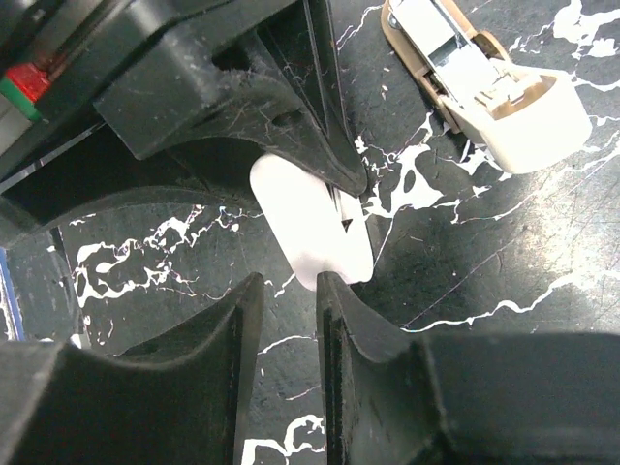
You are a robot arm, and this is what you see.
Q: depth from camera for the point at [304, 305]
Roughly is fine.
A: 19 cm.
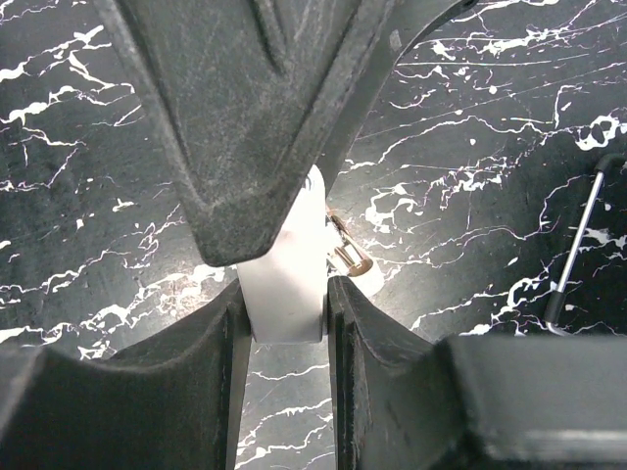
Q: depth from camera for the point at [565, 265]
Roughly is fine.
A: 31 cm.
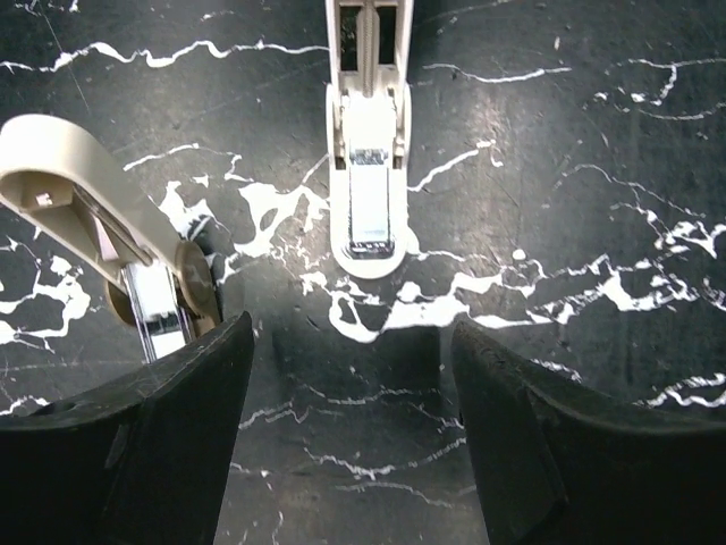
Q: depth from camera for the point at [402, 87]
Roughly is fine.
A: 14 cm.
